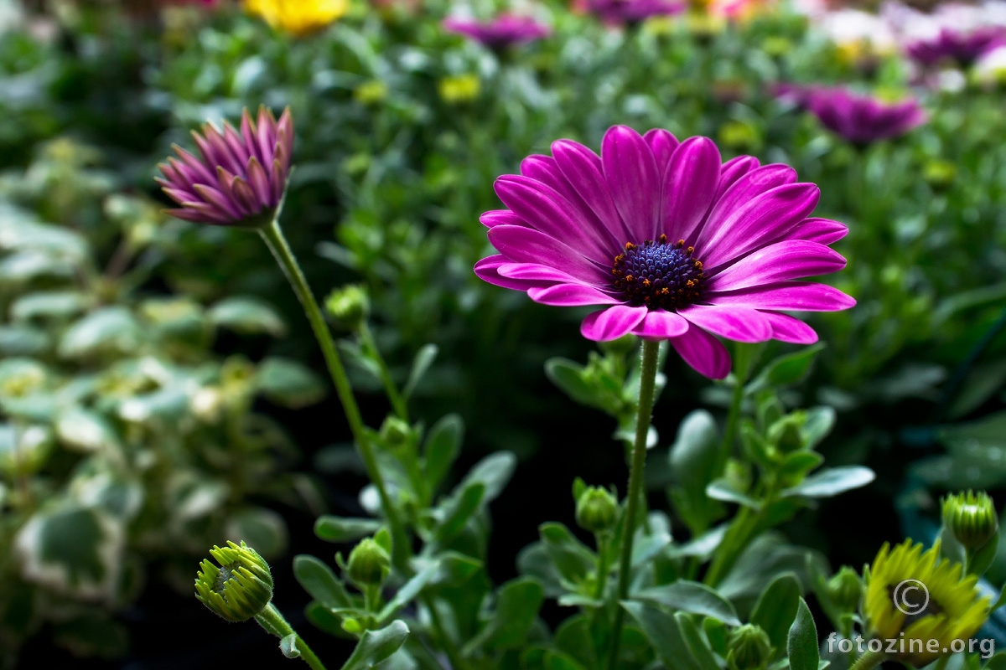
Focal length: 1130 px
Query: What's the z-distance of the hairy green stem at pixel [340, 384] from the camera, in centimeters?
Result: 18.8 cm
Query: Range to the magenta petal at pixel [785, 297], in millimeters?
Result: 159 mm
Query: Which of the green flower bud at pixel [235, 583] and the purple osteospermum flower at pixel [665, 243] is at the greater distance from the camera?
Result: the purple osteospermum flower
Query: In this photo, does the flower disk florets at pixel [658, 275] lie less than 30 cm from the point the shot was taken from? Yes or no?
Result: yes
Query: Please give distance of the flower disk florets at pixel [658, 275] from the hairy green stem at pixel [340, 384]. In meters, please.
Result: 0.056 m
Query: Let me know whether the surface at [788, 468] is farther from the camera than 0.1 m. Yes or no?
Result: yes
